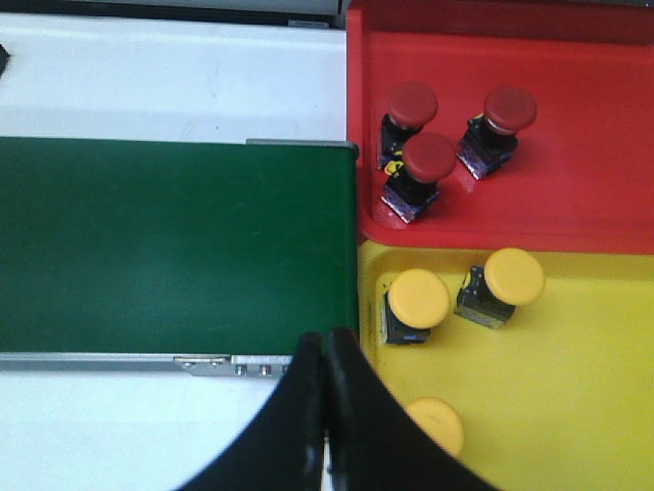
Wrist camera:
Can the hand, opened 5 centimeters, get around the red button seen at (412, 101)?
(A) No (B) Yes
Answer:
B
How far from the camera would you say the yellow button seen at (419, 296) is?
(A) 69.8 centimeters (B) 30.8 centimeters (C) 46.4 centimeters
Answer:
B
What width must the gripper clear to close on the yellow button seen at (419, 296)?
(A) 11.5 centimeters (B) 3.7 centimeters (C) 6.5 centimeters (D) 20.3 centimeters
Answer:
B
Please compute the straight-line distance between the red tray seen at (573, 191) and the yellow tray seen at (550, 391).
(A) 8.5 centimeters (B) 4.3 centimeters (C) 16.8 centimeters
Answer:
C
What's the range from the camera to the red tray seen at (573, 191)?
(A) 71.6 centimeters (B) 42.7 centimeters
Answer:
B
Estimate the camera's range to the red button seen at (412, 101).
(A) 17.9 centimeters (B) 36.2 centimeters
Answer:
B
